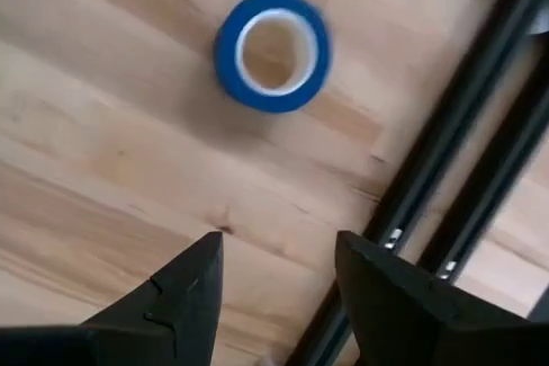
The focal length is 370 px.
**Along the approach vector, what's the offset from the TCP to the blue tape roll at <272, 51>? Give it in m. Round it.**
0.13 m

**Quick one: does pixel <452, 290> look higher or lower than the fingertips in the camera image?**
lower

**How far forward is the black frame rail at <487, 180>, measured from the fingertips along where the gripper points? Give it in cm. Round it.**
13 cm

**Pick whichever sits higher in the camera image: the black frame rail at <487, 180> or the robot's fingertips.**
the black frame rail at <487, 180>

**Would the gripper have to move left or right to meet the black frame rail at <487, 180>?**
right

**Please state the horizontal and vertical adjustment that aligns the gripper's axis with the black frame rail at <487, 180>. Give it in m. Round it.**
right: 0.15 m, down: 0.03 m

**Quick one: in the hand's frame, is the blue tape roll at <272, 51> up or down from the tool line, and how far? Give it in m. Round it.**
up: 0.05 m

